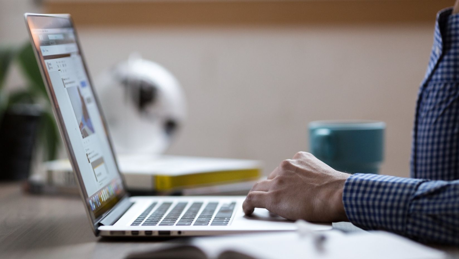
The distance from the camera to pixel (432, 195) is 61 centimeters.
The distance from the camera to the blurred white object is 116 centimeters.
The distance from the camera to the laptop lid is 70 centimeters.
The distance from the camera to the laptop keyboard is 70 centimeters.
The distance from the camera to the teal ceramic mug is 82 centimeters.
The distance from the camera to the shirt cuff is 62 centimeters.
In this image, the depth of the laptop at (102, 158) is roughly 75 centimeters.
